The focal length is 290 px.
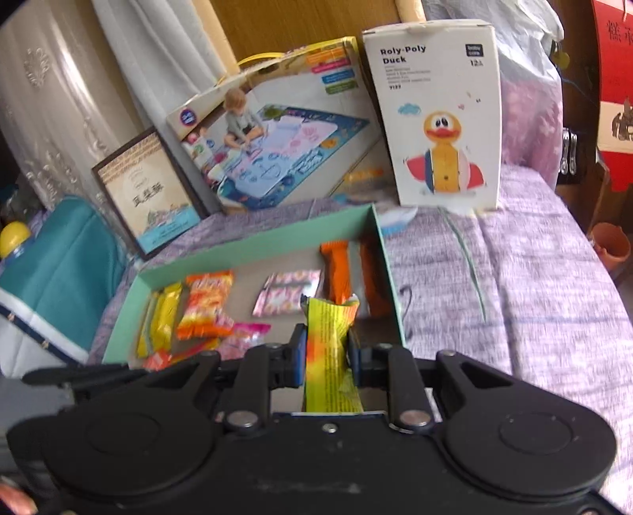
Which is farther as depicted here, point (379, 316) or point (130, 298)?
point (130, 298)

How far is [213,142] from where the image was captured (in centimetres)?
41.3

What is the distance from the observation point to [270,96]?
353mm

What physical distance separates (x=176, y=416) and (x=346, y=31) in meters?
0.445

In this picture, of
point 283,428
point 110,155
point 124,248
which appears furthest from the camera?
point 124,248

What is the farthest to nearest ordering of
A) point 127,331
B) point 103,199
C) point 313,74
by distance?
point 103,199
point 127,331
point 313,74

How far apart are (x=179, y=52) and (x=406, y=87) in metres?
0.342

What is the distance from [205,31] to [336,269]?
39.9cm

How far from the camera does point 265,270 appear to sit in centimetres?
38.7

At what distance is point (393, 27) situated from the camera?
9.19 inches

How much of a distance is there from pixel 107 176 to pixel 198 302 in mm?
359

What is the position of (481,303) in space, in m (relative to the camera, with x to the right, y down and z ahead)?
(0.151, 0.042, 0.262)

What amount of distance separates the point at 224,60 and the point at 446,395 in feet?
1.592

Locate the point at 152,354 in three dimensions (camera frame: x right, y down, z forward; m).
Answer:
(-0.240, 0.128, 0.335)

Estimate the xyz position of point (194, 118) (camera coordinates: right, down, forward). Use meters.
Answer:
(-0.205, -0.218, 0.381)

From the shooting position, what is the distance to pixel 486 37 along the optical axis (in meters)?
0.188

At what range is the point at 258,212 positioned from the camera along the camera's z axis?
1.650ft

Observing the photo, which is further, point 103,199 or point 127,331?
point 103,199

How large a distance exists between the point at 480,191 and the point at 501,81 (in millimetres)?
194

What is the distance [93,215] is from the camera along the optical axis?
19.28 inches

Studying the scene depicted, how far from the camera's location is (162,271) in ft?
1.303

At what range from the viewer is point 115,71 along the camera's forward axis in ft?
1.222

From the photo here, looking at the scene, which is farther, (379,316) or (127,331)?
(127,331)
